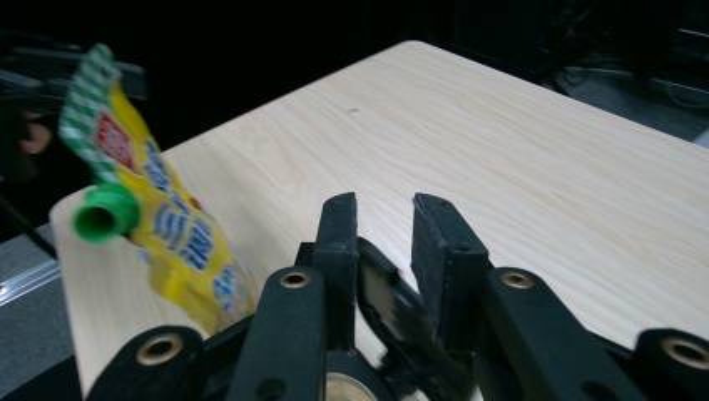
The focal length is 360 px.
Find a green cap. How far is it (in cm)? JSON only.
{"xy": [107, 218], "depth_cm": 14.2}
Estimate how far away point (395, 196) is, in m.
0.38
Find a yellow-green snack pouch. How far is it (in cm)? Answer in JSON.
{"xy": [139, 206], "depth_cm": 15.4}
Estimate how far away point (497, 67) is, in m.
1.43
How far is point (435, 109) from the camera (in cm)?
48.2
